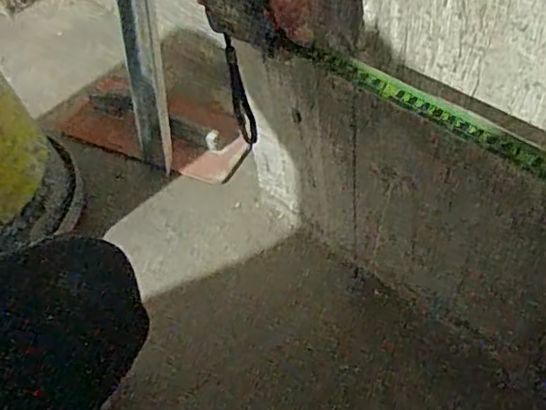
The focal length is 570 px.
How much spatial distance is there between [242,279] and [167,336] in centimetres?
11.7

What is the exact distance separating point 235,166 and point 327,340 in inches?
12.23

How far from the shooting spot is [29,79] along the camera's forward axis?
1.082 meters

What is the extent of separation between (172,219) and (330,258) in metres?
0.242

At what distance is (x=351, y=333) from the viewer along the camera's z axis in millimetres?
692

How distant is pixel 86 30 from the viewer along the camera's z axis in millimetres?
1155

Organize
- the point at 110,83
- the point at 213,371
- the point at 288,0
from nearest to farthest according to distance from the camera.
1. the point at 288,0
2. the point at 213,371
3. the point at 110,83

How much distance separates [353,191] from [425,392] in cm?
23.9

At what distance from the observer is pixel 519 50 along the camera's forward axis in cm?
35.5

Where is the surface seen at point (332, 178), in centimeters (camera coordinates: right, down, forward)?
(6.6, -3.0, 63.6)

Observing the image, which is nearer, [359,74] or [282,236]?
[359,74]

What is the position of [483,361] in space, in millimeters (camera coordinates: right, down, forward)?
(233, 174, 624)

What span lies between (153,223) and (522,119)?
0.565m

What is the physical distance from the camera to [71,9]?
119.2cm

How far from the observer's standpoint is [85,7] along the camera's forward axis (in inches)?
46.71

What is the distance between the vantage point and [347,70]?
0.396 meters

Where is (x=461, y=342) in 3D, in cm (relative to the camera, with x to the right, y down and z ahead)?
(21.5, 15.7, 64.1)

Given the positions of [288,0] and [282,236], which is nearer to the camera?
[288,0]

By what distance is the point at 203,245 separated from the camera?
0.796m

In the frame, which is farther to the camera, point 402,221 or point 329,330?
point 329,330

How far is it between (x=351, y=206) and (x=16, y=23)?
885 millimetres

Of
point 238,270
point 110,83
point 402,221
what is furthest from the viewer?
point 110,83

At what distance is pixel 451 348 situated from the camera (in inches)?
25.33
